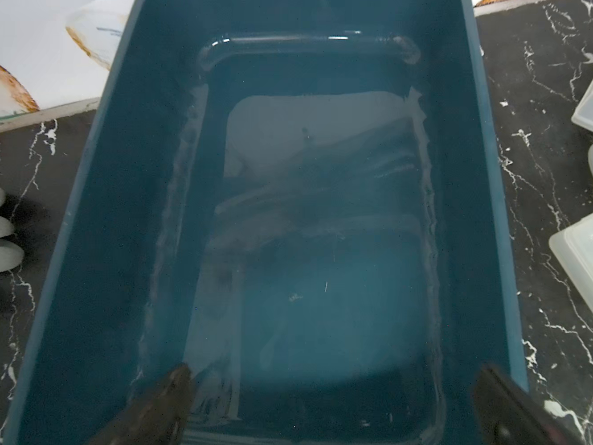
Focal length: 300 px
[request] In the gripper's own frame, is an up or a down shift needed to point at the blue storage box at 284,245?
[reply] down
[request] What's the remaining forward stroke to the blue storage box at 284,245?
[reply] 13.7 centimeters
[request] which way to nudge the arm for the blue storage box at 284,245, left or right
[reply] left
